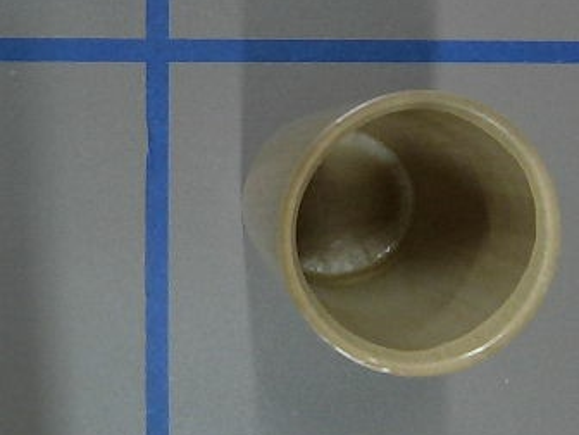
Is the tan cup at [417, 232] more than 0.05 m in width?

yes

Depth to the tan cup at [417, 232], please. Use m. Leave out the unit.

0.336

